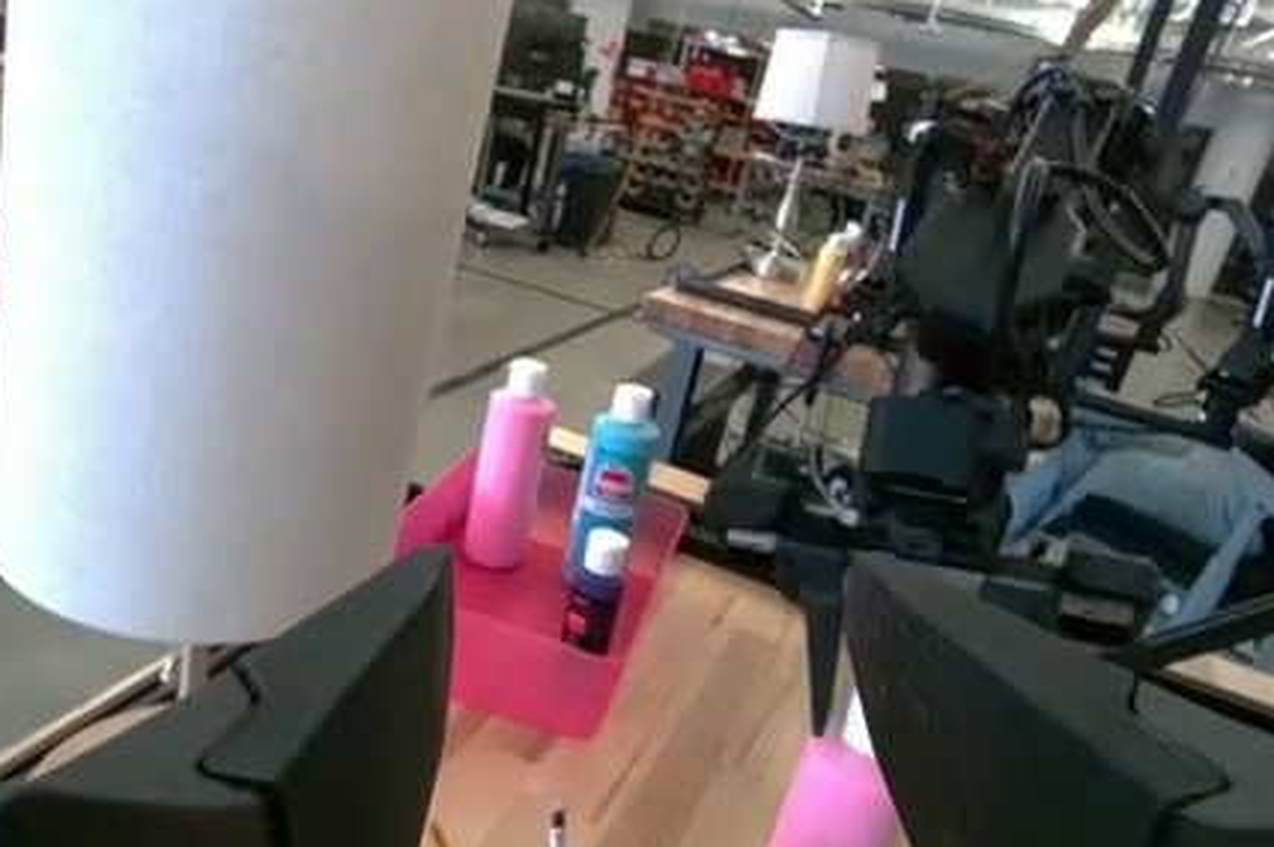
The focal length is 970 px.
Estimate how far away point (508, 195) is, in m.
5.321
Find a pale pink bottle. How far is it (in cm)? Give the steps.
Pixel: (511, 460)
Endpoints: (490, 568), (529, 360)
Size in the image = √((529 - 490)² + (568 - 360)²) = 212 px
Real size ≈ 16.6 cm
Distance from the camera = focal length · real size / size in the image = 970 · 16.6 / 212 = 76.0 cm
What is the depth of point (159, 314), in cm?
28.8
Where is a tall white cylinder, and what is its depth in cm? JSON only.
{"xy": [258, 34], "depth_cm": 26.3}
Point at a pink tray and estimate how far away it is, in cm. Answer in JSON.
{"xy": [532, 678], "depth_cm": 57.7}
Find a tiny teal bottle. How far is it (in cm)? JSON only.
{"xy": [625, 436], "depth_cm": 70.6}
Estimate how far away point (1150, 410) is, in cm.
183.1
